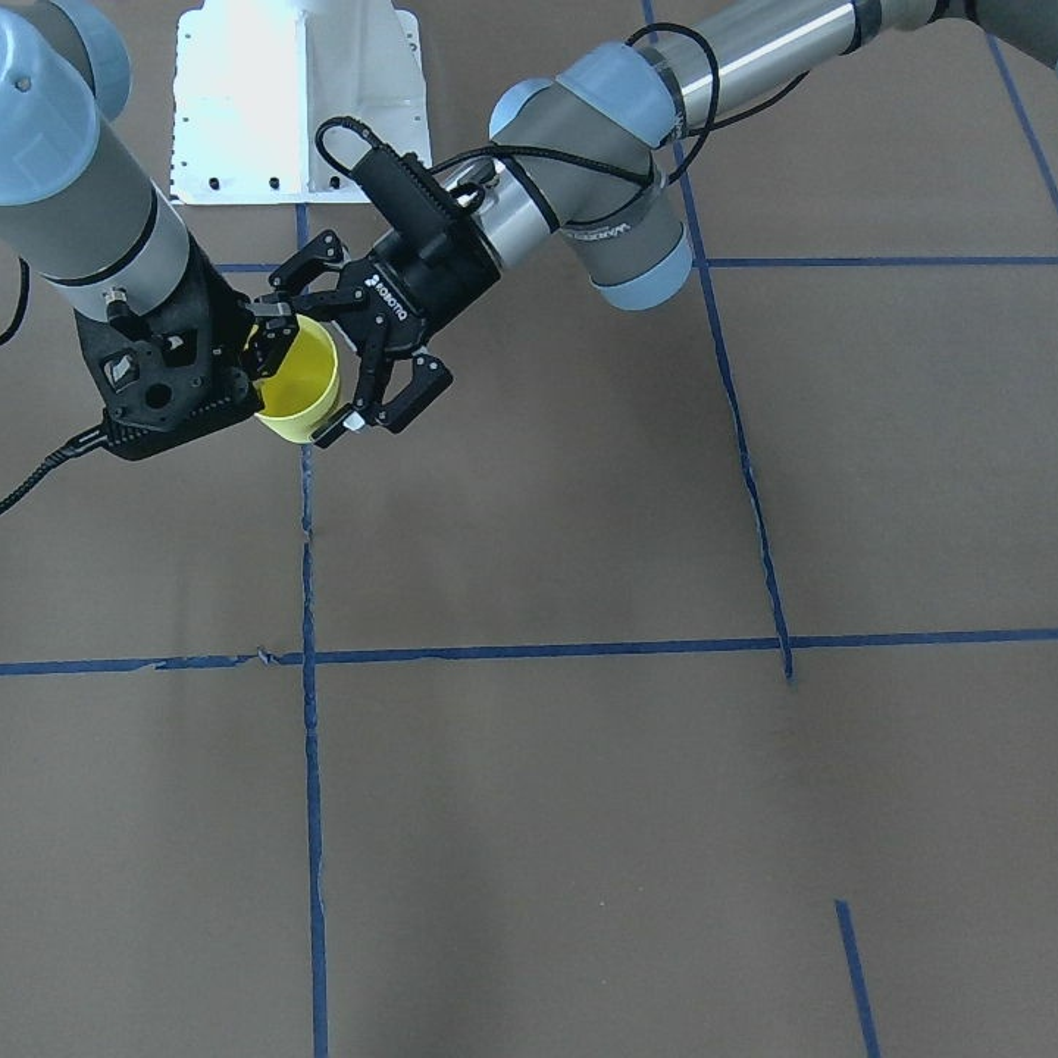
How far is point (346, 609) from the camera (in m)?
0.853
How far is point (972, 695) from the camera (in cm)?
84.8
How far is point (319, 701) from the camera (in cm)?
81.8
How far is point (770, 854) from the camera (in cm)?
78.5
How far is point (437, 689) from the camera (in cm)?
82.8
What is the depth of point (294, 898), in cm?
75.8
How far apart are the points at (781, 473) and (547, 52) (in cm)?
55.4
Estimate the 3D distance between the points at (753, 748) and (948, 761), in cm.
15.7
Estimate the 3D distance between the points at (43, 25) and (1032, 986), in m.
0.934
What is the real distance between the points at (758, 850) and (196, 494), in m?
0.543
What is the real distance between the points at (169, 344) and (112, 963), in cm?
46.2
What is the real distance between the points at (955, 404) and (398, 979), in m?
0.734
